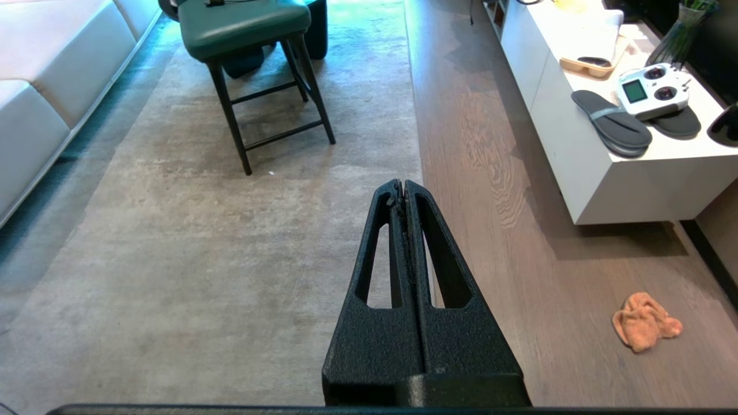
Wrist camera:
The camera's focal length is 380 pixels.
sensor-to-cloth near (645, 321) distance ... 108 cm
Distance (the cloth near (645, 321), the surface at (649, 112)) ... 60 cm
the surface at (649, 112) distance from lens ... 103 cm
